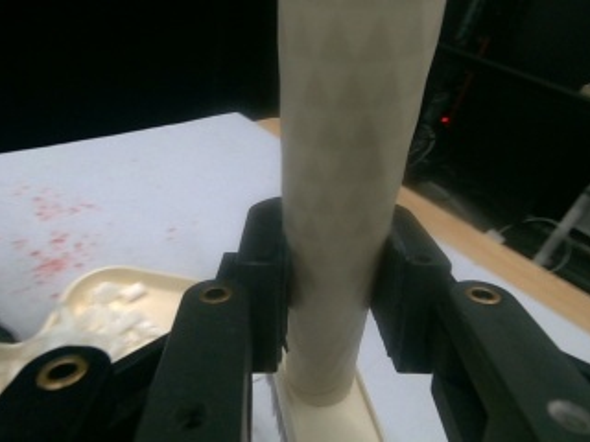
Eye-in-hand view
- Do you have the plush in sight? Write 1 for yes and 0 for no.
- 0
- Figure out whether pixel x=327, y=188 or pixel x=437, y=199 is nearer the camera.
- Pixel x=327, y=188, it seems.
- How far does pixel x=17, y=166 lie from the point of view of this shot?
- Roughly 15.5 inches.
